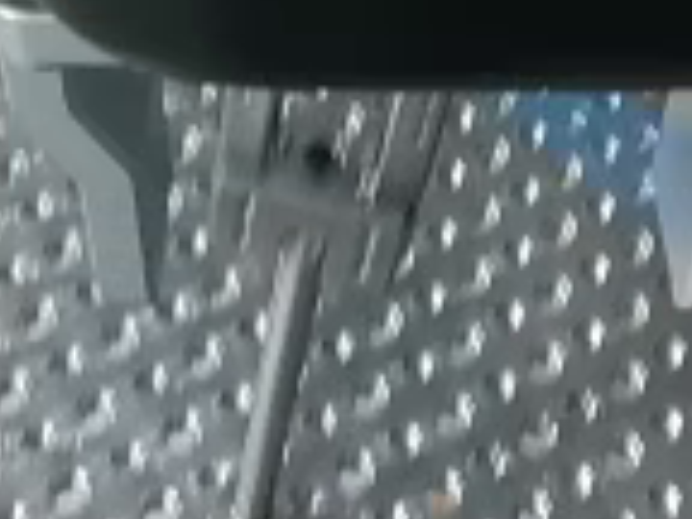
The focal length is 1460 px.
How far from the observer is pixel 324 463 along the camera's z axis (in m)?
0.329

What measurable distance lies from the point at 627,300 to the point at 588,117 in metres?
0.060

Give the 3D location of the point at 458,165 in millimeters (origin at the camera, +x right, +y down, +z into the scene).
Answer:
(30, -25, 385)

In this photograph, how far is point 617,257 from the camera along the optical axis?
37.4cm

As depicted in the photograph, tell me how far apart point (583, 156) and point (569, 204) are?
1.8 centimetres

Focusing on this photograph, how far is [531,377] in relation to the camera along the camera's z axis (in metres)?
0.350

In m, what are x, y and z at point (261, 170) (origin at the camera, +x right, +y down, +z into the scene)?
(-0.013, -0.013, 0.216)

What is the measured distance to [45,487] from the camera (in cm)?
31.8

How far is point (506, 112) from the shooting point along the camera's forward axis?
1.307 ft

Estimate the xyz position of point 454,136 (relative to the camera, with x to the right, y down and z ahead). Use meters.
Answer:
(0.029, -0.033, 0.390)

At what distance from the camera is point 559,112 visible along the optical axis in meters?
0.401

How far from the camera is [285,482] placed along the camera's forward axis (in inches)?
12.82

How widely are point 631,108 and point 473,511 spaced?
0.444ft

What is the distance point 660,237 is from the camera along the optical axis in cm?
38.1

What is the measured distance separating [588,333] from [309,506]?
84 mm

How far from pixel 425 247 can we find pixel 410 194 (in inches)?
6.00

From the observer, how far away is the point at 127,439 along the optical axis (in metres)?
0.326
